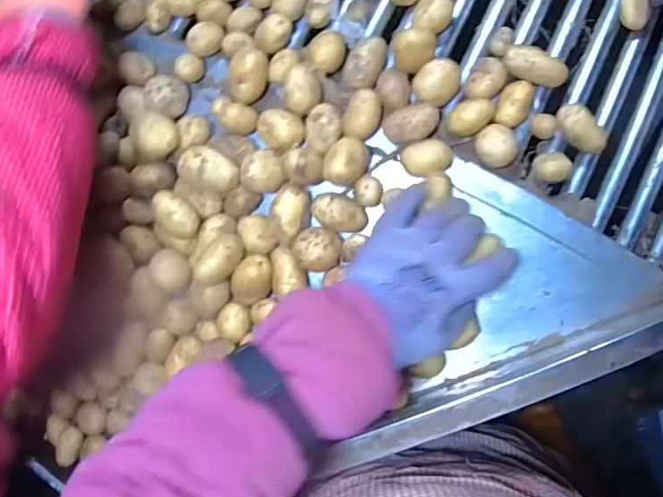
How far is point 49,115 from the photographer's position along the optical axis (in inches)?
11.64

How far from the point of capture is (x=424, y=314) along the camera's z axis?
357 millimetres

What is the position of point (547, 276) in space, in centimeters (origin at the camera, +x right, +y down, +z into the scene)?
(18.2, 1.9, 43.8)

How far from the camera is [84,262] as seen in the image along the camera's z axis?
1.624 ft

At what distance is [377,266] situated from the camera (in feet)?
1.22

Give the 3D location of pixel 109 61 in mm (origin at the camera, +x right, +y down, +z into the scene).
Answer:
(-216, -194, 490)

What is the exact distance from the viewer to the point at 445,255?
1.240 feet

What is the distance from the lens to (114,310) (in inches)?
19.05

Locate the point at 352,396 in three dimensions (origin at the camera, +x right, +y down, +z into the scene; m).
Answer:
(0.012, 0.087, 0.312)

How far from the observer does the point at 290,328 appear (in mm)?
329

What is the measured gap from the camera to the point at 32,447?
622mm

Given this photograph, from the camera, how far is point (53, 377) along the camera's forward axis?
19.97 inches
